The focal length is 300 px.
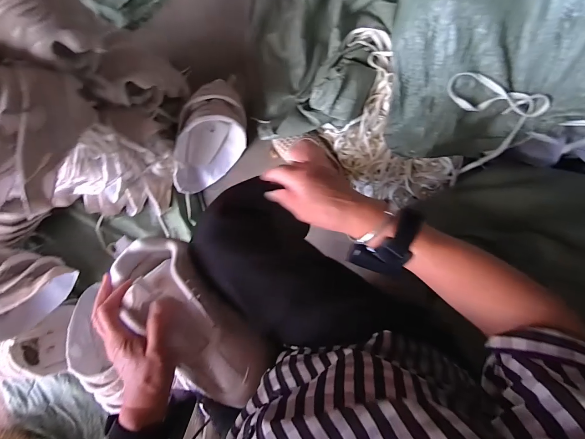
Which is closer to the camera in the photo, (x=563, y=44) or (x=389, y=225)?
(x=389, y=225)

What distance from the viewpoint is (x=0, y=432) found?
2.746 feet

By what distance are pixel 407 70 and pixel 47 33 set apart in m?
0.539

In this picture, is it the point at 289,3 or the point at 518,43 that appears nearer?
the point at 518,43

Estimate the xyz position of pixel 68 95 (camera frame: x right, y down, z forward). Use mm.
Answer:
(-352, -194, 475)

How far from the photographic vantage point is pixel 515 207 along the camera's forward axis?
67.3cm

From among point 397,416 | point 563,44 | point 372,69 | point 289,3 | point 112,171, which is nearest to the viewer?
point 397,416

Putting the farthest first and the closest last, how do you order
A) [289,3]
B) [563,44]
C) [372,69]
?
[289,3] → [372,69] → [563,44]

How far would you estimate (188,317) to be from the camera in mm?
365

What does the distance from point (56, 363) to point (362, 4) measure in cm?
119.2

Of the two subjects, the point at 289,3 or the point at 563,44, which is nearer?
the point at 563,44

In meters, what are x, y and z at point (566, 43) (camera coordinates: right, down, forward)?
(0.367, -0.236, 0.406)

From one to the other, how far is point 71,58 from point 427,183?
715mm

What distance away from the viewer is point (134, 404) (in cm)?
32.8

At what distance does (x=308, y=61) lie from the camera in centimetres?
75.4

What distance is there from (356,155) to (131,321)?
21.50 inches

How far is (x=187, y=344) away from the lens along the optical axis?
0.364m

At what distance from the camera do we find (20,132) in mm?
431

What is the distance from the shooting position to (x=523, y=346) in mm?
241

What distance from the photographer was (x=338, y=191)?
0.339 m

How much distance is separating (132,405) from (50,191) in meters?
0.385

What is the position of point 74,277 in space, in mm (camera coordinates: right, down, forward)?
(-543, 143, 754)

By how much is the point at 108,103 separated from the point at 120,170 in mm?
162
